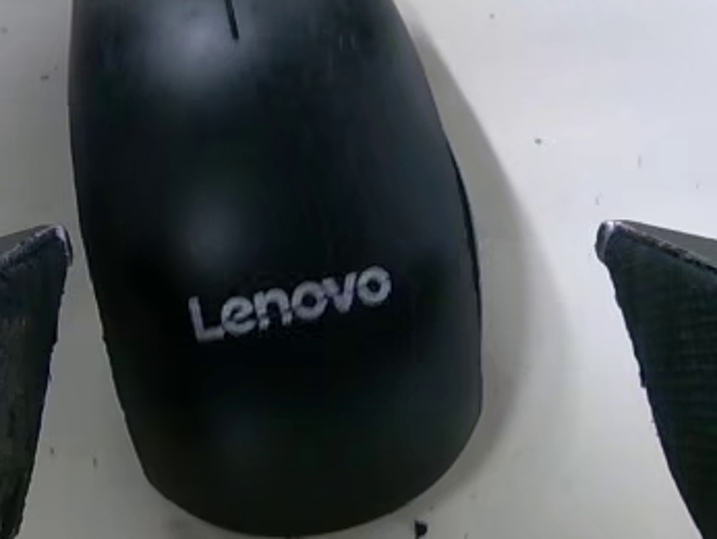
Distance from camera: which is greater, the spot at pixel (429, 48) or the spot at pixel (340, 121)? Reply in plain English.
The spot at pixel (429, 48) is farther.
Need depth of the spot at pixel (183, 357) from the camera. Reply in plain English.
About 11 centimetres from the camera.
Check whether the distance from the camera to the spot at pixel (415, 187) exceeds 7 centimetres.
yes
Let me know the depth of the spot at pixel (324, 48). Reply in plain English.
Around 13 centimetres.
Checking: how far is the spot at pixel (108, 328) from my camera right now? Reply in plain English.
12 centimetres from the camera.
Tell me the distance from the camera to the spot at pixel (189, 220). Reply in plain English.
I'd estimate 11 centimetres.
